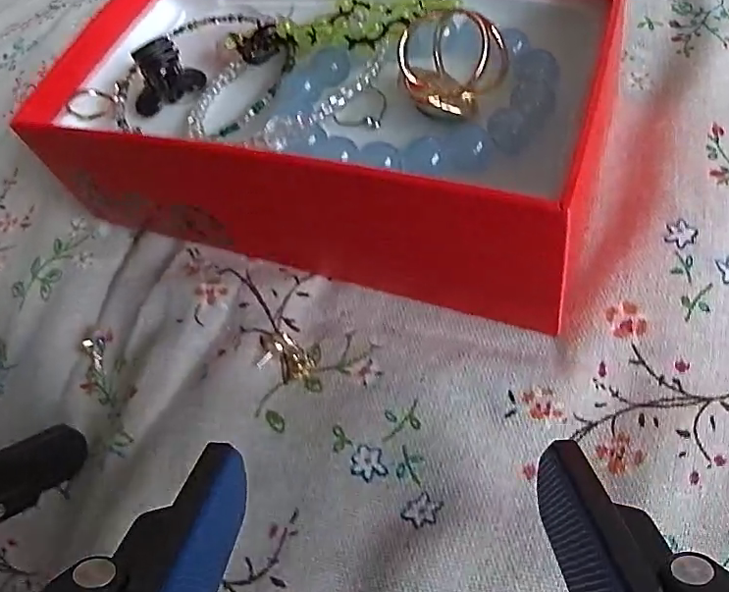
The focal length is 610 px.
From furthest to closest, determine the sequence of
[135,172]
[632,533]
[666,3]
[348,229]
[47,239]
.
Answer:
1. [47,239]
2. [666,3]
3. [135,172]
4. [348,229]
5. [632,533]

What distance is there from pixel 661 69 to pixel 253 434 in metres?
0.181

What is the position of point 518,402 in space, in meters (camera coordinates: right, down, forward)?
(0.038, 0.027, 0.147)

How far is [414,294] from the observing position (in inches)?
6.44

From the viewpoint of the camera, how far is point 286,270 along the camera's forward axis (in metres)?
0.183

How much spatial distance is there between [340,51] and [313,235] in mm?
53

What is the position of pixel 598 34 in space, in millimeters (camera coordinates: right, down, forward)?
(62, -71, 144)

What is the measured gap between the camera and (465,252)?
0.133 meters

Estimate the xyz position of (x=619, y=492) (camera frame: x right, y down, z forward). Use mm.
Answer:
(60, 47, 129)

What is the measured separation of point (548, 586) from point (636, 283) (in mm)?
82

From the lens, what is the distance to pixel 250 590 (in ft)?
0.453

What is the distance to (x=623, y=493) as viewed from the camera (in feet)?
0.422

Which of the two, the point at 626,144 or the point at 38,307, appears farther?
the point at 38,307

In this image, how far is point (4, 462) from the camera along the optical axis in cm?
14.6

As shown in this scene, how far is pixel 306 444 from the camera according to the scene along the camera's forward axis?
15.2cm

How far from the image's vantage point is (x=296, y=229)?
157 mm

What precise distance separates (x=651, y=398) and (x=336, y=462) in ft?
0.269

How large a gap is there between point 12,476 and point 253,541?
72 mm

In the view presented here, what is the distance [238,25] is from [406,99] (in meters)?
0.084

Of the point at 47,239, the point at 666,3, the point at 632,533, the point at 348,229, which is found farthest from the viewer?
the point at 47,239

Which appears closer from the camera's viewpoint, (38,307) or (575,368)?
(575,368)

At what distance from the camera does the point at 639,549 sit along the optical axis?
7.9 cm
